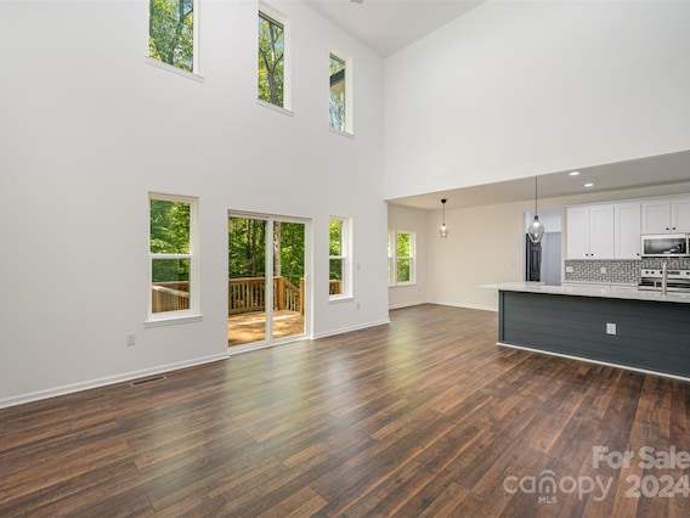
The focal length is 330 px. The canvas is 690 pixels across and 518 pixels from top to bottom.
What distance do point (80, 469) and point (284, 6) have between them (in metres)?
6.16

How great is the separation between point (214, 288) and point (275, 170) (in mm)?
1979

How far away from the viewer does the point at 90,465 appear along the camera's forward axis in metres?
2.13

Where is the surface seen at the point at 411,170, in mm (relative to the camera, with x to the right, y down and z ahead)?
(1266, -1712, 6575)

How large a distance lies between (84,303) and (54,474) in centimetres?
179

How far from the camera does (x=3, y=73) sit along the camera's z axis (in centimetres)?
289

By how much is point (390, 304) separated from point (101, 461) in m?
7.18

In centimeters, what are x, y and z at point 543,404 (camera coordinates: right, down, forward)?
(183, 135, 321)

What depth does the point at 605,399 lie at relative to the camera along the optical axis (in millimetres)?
3348

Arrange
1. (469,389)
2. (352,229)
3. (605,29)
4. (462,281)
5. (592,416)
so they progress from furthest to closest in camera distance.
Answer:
(462,281) > (352,229) > (605,29) > (469,389) > (592,416)

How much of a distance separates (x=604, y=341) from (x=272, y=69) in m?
6.09

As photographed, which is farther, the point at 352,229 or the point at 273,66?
the point at 352,229

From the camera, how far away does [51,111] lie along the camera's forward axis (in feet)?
10.3

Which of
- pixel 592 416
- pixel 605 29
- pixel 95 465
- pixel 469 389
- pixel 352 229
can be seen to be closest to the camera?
pixel 95 465

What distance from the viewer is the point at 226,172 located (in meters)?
4.46

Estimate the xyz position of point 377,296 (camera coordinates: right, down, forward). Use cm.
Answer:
(64, 76, 688)

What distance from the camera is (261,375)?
12.6 ft

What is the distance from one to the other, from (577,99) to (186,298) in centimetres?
585

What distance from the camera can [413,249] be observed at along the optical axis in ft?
31.3

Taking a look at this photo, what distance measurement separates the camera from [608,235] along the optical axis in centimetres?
653

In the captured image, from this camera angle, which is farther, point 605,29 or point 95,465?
point 605,29

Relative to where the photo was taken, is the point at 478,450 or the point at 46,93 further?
the point at 46,93

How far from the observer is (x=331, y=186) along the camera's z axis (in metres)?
5.90
